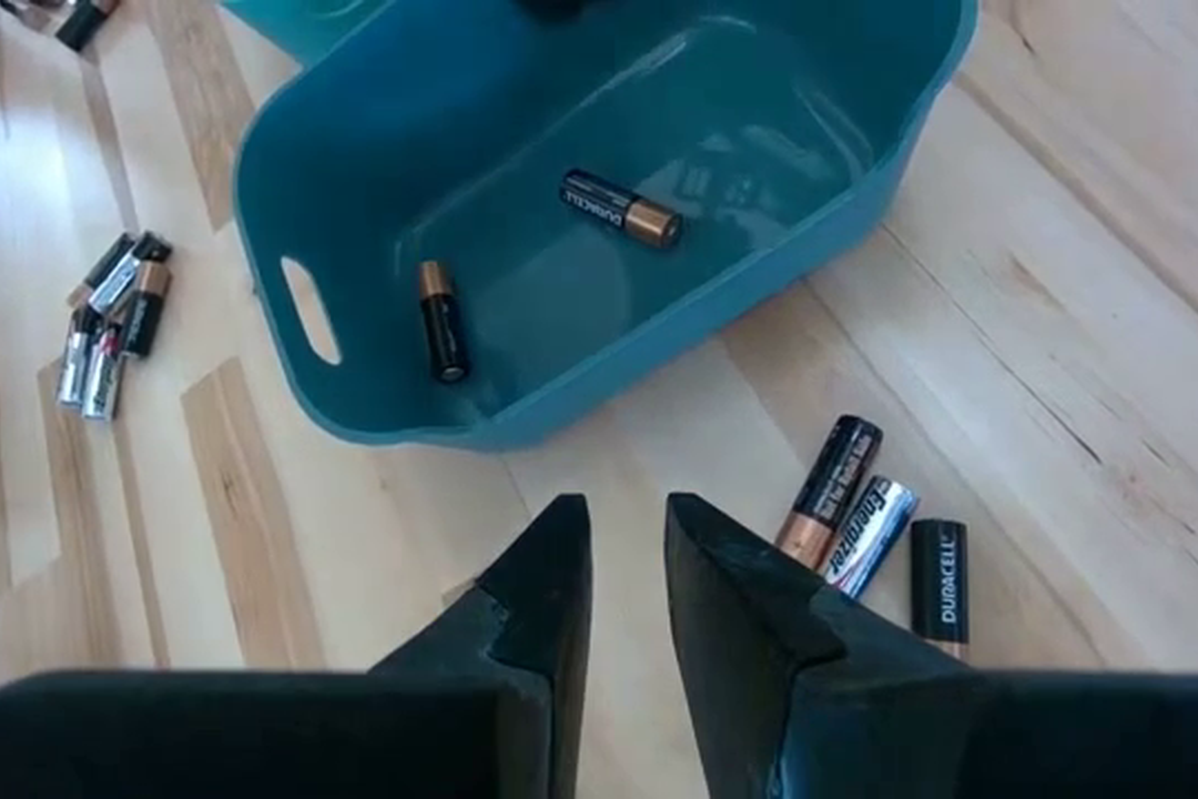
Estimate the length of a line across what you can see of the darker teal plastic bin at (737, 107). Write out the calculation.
Real size ~ 20.5 cm
Edges: (240, 225), (875, 225)
Size in the image = 875 - 240 = 635 px
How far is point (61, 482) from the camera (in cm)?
36.0
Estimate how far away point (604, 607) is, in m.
0.237
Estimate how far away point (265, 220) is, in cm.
24.9
